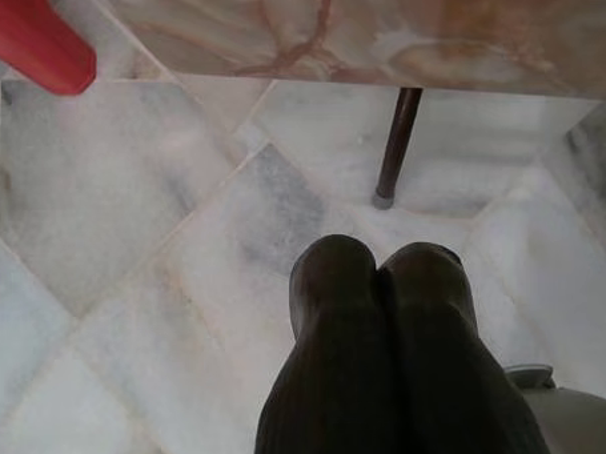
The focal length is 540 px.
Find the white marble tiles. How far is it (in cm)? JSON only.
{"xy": [105, 201], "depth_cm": 68.8}
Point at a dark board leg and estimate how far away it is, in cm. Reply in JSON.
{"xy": [397, 147], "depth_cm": 54.1}
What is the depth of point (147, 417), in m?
0.664
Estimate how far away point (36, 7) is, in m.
0.599
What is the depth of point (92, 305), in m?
0.681
